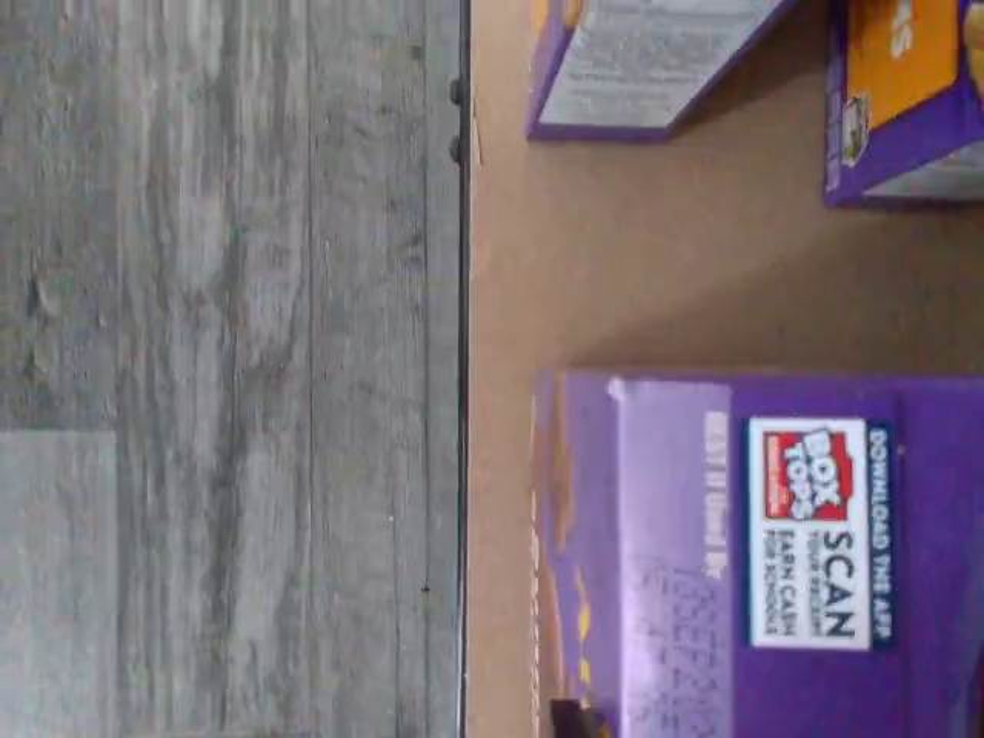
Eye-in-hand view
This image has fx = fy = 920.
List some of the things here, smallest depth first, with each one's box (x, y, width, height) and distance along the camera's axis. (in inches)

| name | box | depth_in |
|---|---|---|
| purple cardboard box | [527, 0, 268, 141] | 9.6 |
| purple cardboard box | [826, 0, 158, 206] | 10.4 |

